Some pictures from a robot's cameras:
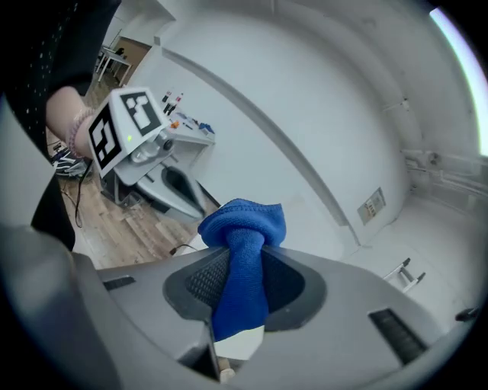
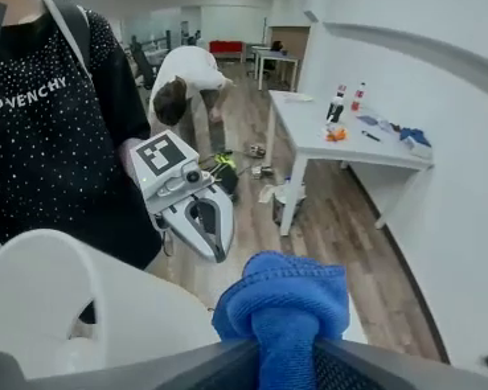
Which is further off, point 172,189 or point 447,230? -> The more distant is point 447,230.
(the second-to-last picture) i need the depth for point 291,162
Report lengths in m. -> It's about 1.51 metres away.
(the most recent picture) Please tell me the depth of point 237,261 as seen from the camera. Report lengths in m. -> Looks like 1.36 metres.
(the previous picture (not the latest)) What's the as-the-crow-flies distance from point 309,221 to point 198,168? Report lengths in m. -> About 1.98 metres apart.
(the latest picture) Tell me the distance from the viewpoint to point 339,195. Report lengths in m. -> 1.89 metres.
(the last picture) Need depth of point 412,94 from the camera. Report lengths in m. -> It's roughly 1.23 metres from the lens.
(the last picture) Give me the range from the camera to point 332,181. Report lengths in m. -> Looks like 2.06 metres.
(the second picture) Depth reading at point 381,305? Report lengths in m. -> Approximately 1.02 metres.
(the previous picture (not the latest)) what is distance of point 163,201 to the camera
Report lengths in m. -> About 0.12 metres.
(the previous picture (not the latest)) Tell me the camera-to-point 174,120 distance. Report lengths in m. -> Estimated at 1.00 metres.
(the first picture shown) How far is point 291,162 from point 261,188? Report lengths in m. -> I'd say 0.57 metres.
